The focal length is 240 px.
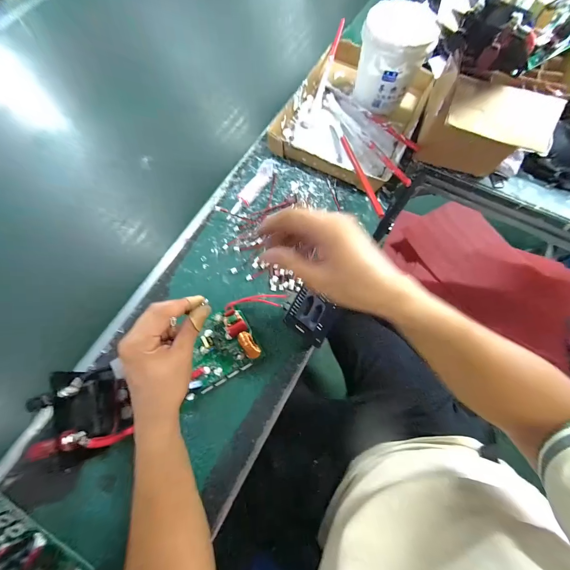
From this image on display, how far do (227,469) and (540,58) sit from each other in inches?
28.66

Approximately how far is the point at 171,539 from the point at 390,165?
57.4cm

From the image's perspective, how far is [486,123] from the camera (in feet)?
1.063

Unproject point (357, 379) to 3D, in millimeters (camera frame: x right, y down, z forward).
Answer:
(161, 210, 539)

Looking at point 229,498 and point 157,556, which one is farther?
point 229,498

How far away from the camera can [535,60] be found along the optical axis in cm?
35.2

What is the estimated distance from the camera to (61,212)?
1.022m

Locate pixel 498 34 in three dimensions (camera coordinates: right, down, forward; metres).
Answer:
(0.243, -0.286, 0.276)

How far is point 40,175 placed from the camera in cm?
94.4

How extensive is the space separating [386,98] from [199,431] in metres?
0.661

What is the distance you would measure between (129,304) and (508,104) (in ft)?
2.044

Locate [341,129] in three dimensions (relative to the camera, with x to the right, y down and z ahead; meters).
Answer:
(0.113, -0.311, 0.483)

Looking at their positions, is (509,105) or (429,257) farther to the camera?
(429,257)

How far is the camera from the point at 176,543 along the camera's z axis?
238 millimetres

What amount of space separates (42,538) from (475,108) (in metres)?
0.784

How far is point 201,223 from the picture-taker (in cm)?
43.2

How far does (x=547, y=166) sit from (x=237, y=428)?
0.698m

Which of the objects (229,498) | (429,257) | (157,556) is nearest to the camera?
(157,556)

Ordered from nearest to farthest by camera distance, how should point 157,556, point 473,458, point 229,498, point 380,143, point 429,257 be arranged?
1. point 157,556
2. point 229,498
3. point 473,458
4. point 380,143
5. point 429,257

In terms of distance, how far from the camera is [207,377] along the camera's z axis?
1.145 ft

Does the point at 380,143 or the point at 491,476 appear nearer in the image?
the point at 491,476

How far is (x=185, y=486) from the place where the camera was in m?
0.257

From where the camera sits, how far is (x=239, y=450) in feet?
1.078
